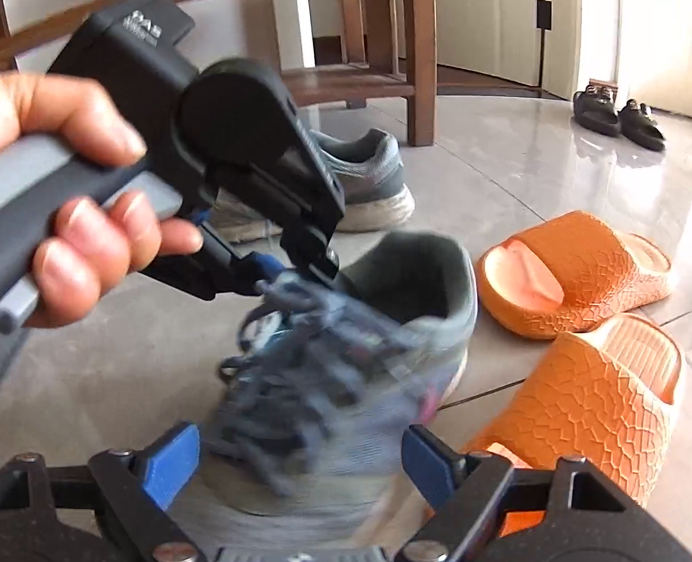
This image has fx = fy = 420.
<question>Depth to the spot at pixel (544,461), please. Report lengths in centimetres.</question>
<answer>16.4 cm.</answer>
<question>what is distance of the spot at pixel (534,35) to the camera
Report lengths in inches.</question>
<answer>40.6 in.</answer>
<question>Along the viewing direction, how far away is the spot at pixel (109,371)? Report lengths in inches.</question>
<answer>11.2 in.</answer>
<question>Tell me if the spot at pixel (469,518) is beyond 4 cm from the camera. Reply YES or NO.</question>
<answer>YES.</answer>
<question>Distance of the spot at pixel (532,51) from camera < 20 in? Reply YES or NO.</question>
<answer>NO.</answer>
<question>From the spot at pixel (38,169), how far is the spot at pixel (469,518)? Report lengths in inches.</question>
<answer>5.5 in.</answer>
